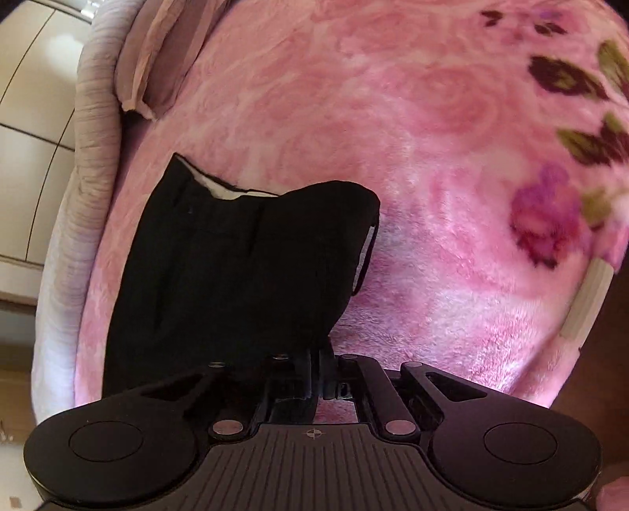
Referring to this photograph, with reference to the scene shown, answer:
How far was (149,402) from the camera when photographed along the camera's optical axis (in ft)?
0.191

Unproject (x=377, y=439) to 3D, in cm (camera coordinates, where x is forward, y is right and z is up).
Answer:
(5.1, 1.4, -3.4)

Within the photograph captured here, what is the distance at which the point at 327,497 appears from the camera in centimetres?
3.8

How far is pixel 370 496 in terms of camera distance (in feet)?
0.125

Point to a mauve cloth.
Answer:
(157, 59)

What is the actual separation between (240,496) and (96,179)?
75.9 centimetres

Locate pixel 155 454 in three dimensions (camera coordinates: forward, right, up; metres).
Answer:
(0.042, -0.030, -0.035)

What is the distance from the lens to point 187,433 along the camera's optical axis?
0.165ft

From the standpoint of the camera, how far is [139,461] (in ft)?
0.131

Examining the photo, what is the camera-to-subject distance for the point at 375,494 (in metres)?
0.038

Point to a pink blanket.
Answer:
(432, 157)

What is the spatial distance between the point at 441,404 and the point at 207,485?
0.054 meters

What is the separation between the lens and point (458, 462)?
0.042m

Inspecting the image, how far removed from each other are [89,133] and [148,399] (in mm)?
725

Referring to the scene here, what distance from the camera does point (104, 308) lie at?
20.88 inches

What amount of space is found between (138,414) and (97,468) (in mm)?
19

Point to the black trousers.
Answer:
(244, 271)
